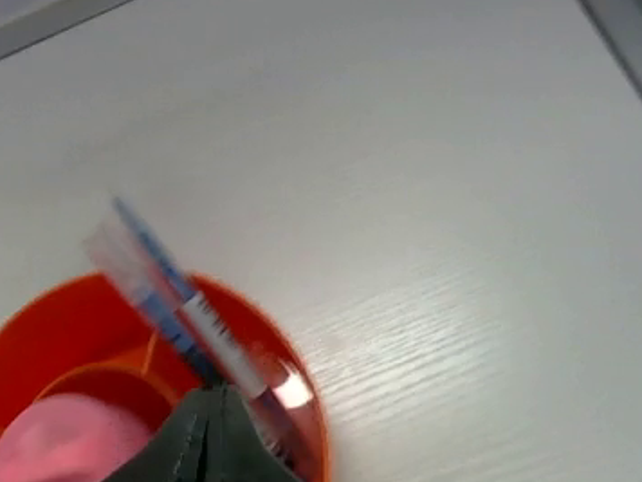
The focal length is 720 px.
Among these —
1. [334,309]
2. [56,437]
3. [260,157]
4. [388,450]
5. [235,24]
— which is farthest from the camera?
[235,24]

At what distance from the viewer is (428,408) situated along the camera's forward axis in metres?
0.34

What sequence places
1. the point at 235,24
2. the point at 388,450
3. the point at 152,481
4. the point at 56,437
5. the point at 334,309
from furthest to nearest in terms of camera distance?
1. the point at 235,24
2. the point at 334,309
3. the point at 388,450
4. the point at 56,437
5. the point at 152,481

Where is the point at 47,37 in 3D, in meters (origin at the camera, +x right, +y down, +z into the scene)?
(-0.173, -0.129, 0.447)

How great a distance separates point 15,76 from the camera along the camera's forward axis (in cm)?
42.8

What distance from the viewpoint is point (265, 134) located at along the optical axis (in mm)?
398

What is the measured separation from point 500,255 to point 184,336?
179mm

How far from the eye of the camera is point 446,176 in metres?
0.38

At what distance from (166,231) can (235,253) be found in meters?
0.04

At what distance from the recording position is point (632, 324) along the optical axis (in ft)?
1.14

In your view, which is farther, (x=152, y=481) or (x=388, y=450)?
(x=388, y=450)

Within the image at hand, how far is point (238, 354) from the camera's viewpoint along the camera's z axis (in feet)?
0.83

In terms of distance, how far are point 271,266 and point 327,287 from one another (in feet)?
0.10

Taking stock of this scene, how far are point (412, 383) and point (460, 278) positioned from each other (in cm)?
5.8

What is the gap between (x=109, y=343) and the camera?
28.1cm

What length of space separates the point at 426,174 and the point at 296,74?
94mm

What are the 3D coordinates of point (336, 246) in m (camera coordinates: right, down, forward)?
(0.007, 0.003, 0.371)

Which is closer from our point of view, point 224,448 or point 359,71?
point 224,448

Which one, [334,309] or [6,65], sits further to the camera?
[6,65]

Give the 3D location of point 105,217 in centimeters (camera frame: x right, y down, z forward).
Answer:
(-11.9, -1.3, 38.7)

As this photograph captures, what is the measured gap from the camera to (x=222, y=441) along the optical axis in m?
0.11

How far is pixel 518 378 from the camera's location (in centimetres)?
34.1

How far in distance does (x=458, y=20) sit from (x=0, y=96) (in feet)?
0.89
